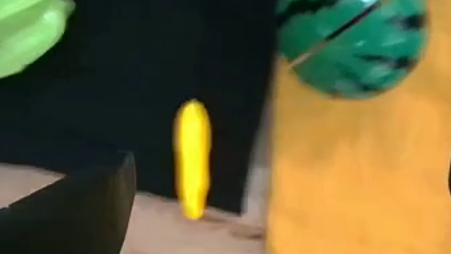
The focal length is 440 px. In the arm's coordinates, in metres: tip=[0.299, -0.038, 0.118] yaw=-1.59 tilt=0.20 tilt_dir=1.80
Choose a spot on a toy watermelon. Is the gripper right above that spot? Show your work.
Toy watermelon: pixel (352, 2)
Spot straight below the gripper: (318, 73)
Error right in the picture: about 0.009 m
Error up in the picture: about 0.027 m
Picture right, in the arm's axes = (cos(yaw), sin(yaw)) = (cos(-1.59), sin(-1.59)) = (-0.019, -1.000)
Picture up, in the arm's axes = (-sin(yaw), cos(yaw)) = (1.000, -0.019)
Move = error right * picture right + error up * picture up = 0.009 * (-0.019, -1.000) + 0.027 * (1.000, -0.019) = (0.027, -0.010) m
Goal = tip + move = (0.299, -0.038) + (0.027, -0.010) = (0.326, -0.048) m
Length of the move = sqrt(0.027^2 + (-0.010)^2) = 0.029 m
Lined up (within 0.02 m)? 0.029 >= 0.02, so no
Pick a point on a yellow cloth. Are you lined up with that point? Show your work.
Yellow cloth: pixel (371, 249)
Spot straight below the gripper: (318, 73)
Error right in the picture: about 0.033 m
Error up in the picture: about -0.127 m
Picture right, in the arm's axes = (cos(yaw), sin(yaw)) = (cos(-1.59), sin(-1.59)) = (-0.019, -1.000)
Picture up, in the arm's axes = (-sin(yaw), cos(yaw)) = (1.000, -0.019)
Move = error right * picture right + error up * picture up = 0.033 * (-0.019, -1.000) + (-0.127) * (1.000, -0.019) = (-0.128, -0.031) m
Goal = tip + move = (0.299, -0.038) + (-0.128, -0.031) = (0.171, -0.069) m
Length of the move = sqrt((-0.128)^2 + (-0.031)^2) = 0.132 m
Lined up (within 0.02 m)? 0.132 >= 0.02, so no
